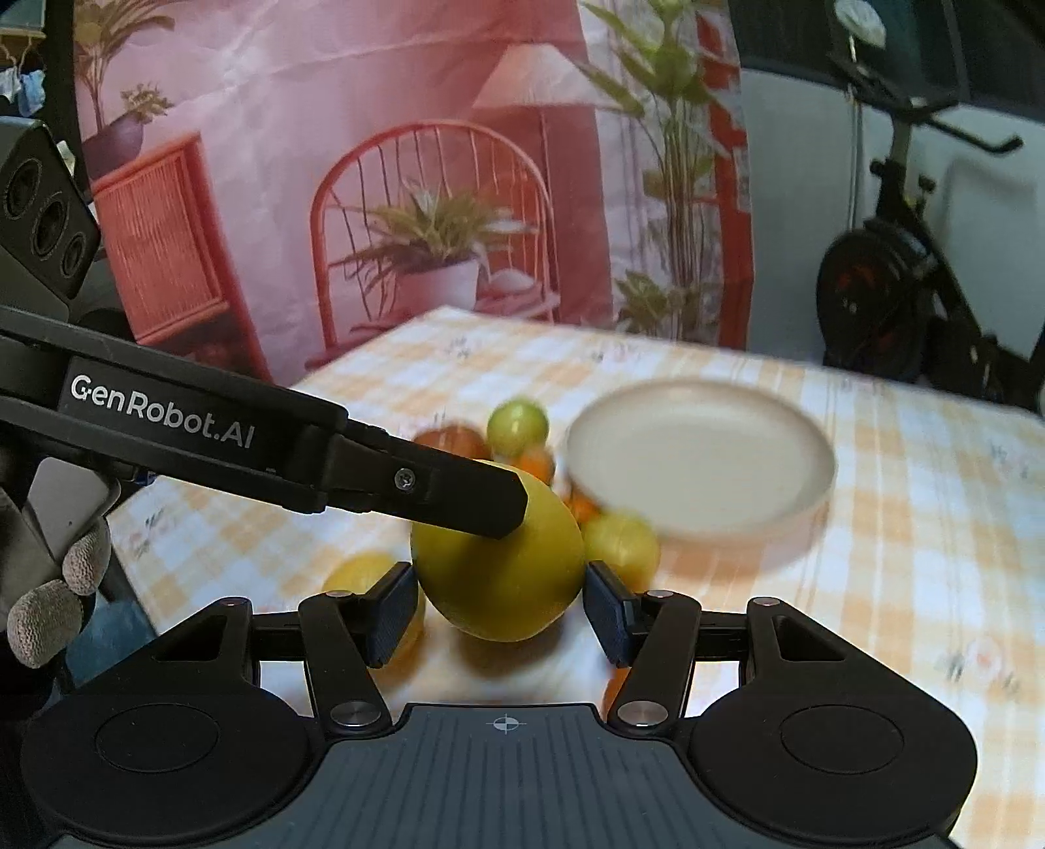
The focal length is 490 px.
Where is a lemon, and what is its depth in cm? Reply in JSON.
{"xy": [502, 591], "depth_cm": 12.6}
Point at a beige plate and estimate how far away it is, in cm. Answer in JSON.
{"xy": [712, 461], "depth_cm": 33.0}
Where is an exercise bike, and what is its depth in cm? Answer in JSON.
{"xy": [894, 313], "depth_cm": 92.0}
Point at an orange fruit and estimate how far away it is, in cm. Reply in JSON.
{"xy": [535, 455], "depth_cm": 33.5}
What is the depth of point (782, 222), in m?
1.173
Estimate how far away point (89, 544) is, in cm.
9.7
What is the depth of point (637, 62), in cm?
65.1
